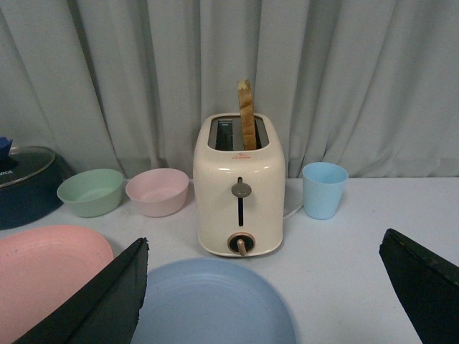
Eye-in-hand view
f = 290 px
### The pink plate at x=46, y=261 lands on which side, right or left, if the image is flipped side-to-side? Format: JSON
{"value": "right"}

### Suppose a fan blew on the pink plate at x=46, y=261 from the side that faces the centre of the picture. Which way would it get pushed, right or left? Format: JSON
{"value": "left"}

